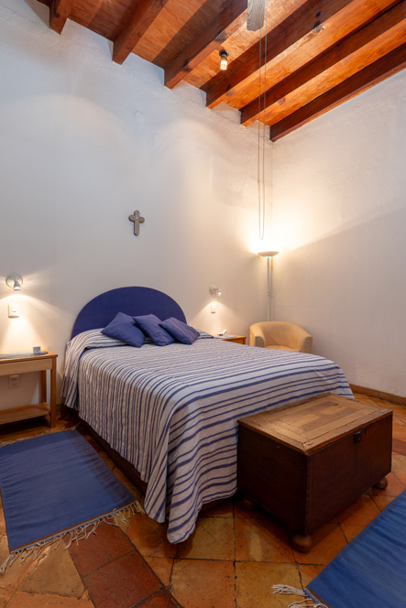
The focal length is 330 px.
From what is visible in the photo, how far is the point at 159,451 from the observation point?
1.52m

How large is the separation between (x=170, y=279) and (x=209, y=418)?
8.21 feet

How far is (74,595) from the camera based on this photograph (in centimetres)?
121

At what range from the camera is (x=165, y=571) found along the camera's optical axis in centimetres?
132

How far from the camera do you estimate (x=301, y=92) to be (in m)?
4.10

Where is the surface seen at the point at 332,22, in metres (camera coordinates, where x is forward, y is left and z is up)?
(3.08, -1.21, 2.64)

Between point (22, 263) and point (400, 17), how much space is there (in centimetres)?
401

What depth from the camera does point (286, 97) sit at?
4.13 metres

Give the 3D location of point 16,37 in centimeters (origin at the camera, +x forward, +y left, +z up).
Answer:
(292, 166, 237)

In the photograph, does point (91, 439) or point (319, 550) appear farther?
point (91, 439)

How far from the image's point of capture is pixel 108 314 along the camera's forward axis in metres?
3.38

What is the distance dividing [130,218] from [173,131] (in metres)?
1.29

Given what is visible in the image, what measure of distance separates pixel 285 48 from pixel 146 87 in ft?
5.05

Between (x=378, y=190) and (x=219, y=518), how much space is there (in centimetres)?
363

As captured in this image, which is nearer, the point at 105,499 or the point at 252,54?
the point at 105,499

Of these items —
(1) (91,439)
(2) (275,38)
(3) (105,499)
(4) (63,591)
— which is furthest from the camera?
(2) (275,38)

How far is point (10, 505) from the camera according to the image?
5.68 feet

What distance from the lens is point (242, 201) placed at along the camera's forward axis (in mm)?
4661

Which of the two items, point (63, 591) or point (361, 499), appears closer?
point (63, 591)

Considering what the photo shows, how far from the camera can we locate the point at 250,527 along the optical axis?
157 centimetres

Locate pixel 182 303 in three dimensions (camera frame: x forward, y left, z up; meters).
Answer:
(4.00, 0.25, 0.00)

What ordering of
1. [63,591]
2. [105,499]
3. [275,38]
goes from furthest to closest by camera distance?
[275,38], [105,499], [63,591]

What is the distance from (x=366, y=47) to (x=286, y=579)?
14.2ft
